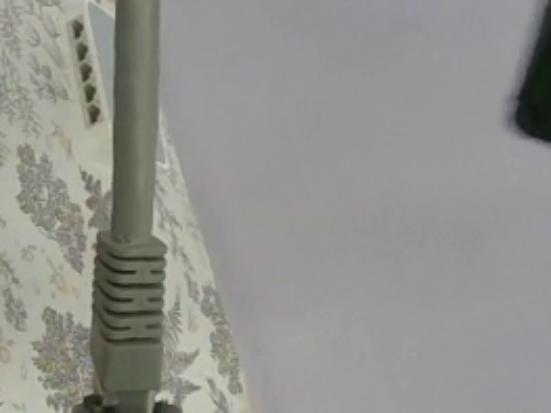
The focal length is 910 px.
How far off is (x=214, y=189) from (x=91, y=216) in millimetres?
161

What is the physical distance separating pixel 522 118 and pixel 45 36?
0.45 m

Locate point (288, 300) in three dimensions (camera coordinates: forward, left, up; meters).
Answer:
(0.645, -0.007, -0.067)

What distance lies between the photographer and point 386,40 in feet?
2.08

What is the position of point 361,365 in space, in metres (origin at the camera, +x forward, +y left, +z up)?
(0.624, -0.056, -0.109)

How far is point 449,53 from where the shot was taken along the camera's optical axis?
618 millimetres

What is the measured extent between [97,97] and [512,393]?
0.32 metres

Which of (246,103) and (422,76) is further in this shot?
(246,103)

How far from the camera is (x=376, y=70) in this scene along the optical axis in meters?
0.64

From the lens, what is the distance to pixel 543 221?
0.59 meters

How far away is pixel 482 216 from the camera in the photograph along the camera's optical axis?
604 mm

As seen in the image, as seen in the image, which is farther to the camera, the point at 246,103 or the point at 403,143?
the point at 246,103

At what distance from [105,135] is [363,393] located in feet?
0.80

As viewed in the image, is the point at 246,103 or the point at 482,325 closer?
the point at 482,325

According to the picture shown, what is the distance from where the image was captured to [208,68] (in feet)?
2.23

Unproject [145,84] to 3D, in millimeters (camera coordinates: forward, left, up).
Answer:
(126, 18, 17)

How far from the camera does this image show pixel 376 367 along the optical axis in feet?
2.04

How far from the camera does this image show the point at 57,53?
0.56 m

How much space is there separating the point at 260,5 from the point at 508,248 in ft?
0.79

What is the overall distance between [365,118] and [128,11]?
516 millimetres

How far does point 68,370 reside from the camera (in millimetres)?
445
